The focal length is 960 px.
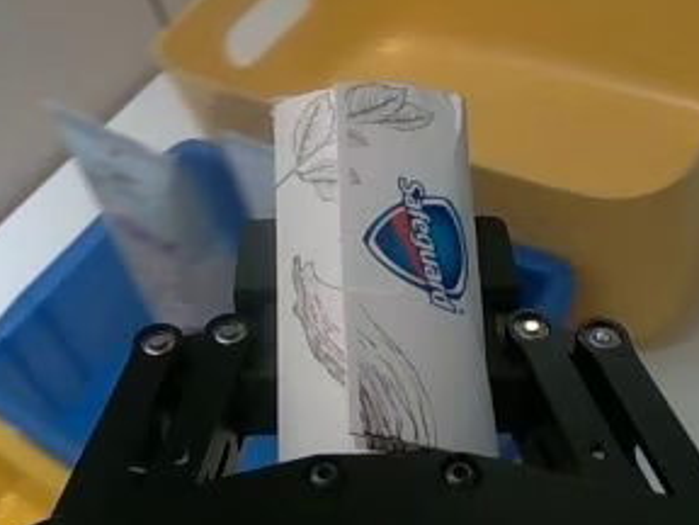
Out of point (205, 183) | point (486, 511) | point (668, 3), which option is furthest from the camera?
point (668, 3)

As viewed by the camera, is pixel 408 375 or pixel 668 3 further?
pixel 668 3

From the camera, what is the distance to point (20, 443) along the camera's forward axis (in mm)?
420

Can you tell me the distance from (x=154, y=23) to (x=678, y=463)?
0.58m

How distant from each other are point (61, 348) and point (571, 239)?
25.7cm

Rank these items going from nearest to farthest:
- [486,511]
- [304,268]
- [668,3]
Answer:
[486,511], [304,268], [668,3]

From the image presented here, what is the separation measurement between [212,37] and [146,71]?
0.13 m

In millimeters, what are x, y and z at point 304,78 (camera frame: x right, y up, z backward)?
(-30, 124, -633)

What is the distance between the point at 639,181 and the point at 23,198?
1.249 feet

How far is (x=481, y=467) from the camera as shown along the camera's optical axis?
12.7cm

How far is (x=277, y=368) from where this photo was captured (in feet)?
0.50

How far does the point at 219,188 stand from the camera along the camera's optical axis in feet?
1.50

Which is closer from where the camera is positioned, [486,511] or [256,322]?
[486,511]

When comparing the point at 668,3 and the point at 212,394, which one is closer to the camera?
the point at 212,394

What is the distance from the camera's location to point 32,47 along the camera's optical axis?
0.58 metres

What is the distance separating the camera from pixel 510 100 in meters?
0.61

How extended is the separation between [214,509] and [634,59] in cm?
50.8

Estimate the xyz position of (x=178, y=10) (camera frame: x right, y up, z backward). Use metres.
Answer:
(-0.124, 0.182, -0.673)

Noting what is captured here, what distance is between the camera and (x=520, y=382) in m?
0.15

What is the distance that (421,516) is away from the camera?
0.12 m

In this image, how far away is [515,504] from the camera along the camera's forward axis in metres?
0.12

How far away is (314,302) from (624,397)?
0.05 meters

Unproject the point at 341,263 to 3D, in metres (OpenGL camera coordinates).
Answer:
(-0.001, 0.000, -0.146)
